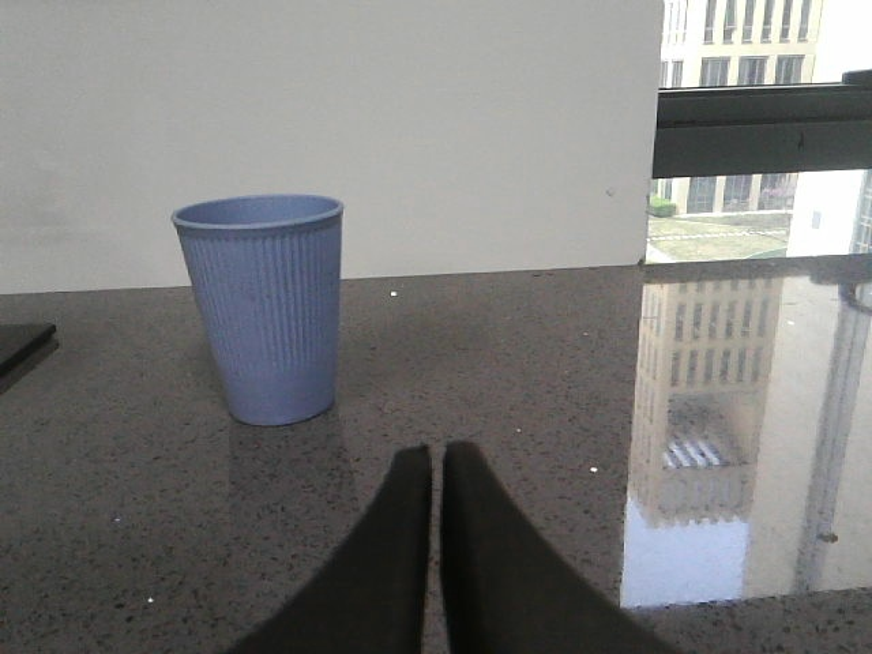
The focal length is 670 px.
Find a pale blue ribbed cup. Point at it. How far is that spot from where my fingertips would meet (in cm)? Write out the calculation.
Where the fingertips would meet: pixel (445, 494), depth ≈ 11.7 cm
Pale blue ribbed cup: pixel (262, 252), depth ≈ 29.7 cm
Ahead = object depth - fingertip depth = 29.7 - 11.7 = 18.0 cm
Right of the fingertips ≈ -8.0 cm
Down from the fingertips ≈ -5.9 cm
Distance = √(ahead² + right² + down²) = √(18.0² + (-8.0)² + (-5.9)²) = 20.6 cm
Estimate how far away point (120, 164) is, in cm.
55.0
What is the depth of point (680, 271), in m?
0.572
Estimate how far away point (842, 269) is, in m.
0.567
